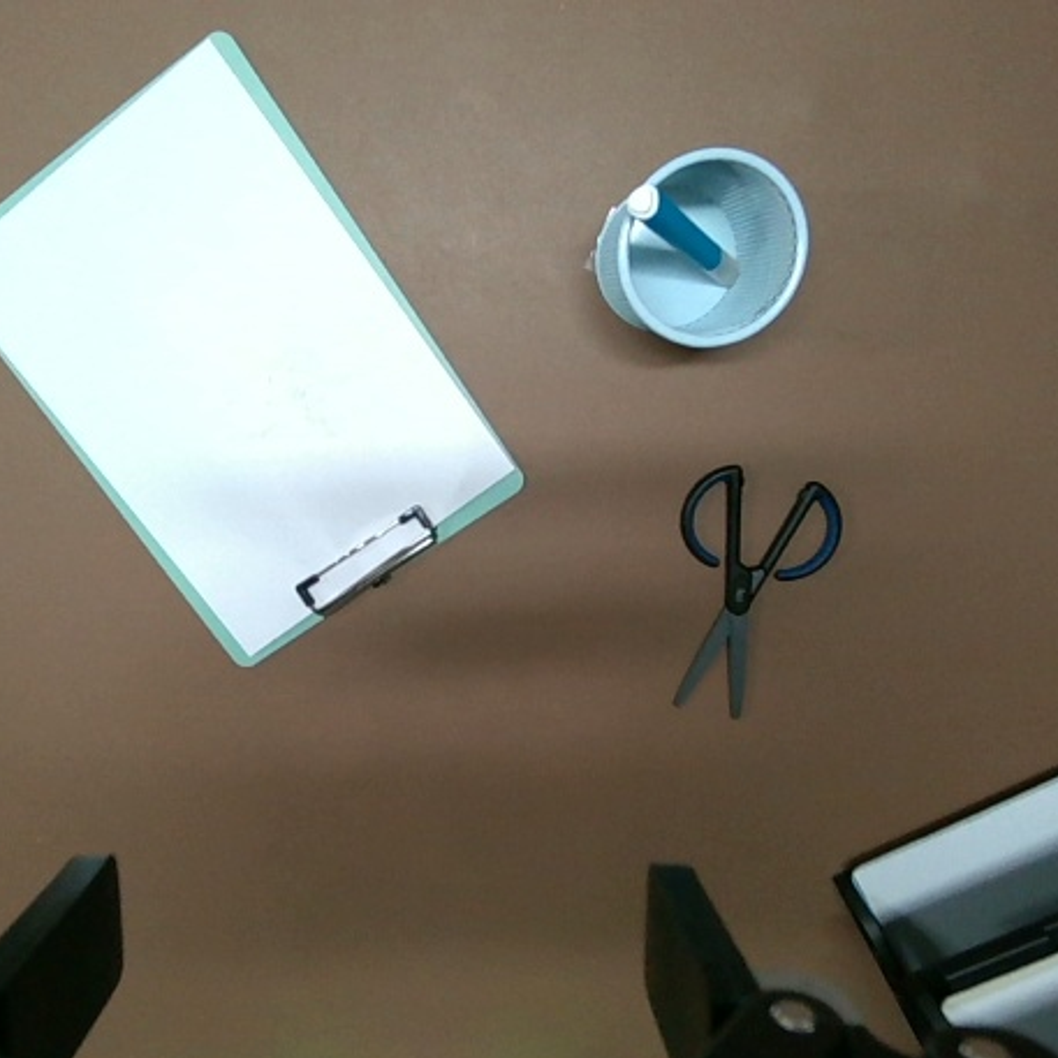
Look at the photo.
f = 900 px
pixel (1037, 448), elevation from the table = 0.000 metres
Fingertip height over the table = 0.402 metres
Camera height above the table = 0.546 metres
